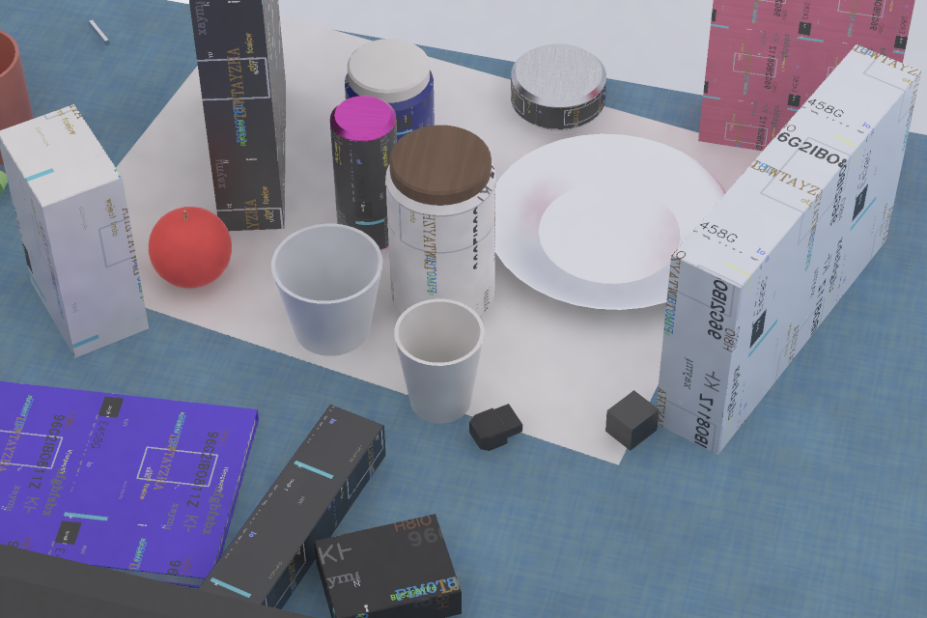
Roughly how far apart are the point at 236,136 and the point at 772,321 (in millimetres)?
457

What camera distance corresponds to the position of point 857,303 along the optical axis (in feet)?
5.50

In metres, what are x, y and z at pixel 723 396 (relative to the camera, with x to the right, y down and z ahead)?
(0.193, 0.065, 1.519)

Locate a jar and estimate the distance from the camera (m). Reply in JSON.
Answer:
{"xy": [441, 218], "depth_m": 1.561}

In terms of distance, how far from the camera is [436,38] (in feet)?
9.56

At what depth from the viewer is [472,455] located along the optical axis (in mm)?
1571

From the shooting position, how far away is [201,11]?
1.56 meters

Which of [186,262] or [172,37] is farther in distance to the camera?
[172,37]

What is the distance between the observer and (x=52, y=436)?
1569 millimetres

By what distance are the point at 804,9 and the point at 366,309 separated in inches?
17.23

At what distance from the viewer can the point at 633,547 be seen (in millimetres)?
1512

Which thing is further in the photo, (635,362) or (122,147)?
(122,147)

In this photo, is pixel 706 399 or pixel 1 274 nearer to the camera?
pixel 706 399

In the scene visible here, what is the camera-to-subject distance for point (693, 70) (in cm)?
286.2

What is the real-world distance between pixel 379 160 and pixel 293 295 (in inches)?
5.51

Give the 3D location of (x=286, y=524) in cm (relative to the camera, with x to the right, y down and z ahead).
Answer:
(-12.8, 15.6, 148.0)

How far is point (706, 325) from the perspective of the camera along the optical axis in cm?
148.0

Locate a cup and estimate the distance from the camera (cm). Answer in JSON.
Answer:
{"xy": [327, 277], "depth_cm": 166.3}

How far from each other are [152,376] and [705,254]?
46.3 centimetres
